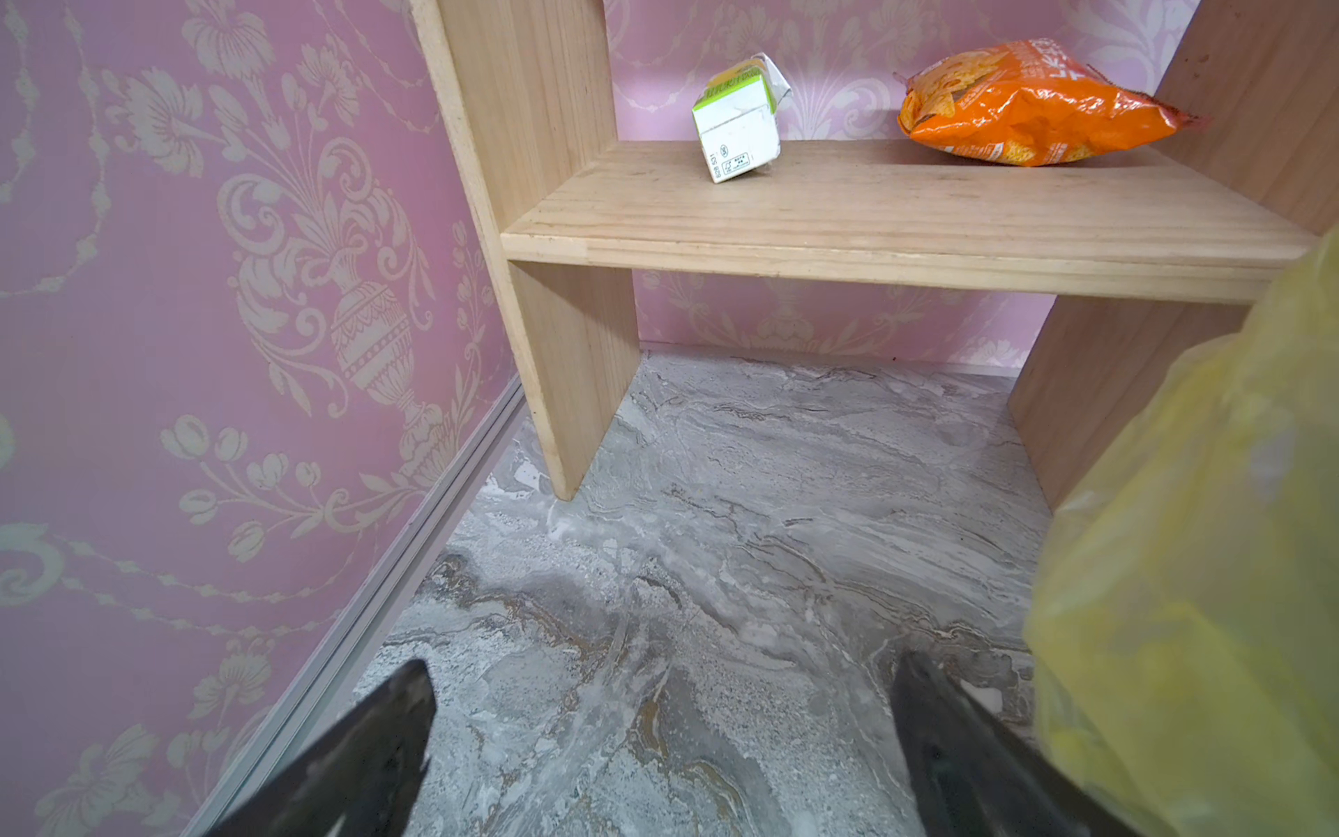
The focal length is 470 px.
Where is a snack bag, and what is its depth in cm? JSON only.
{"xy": [1011, 102], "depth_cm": 26.0}
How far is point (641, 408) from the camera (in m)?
0.484
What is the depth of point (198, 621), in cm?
28.5
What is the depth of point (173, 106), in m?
0.254
